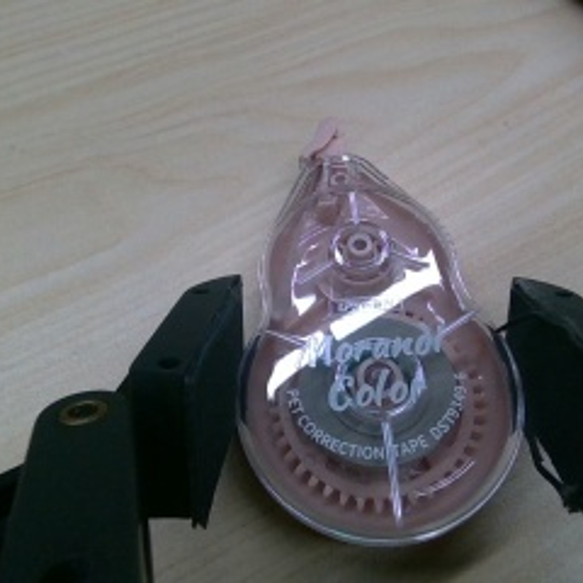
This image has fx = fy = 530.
Let's figure out how wide the pink correction tape near 380,406 is. -> 4.3 centimetres
How far away does the pink correction tape near 380,406 sit from the point where this was shot? -> 7.8 centimetres
What would the pink correction tape near 380,406 measure tip to tip? -> 6.1 centimetres
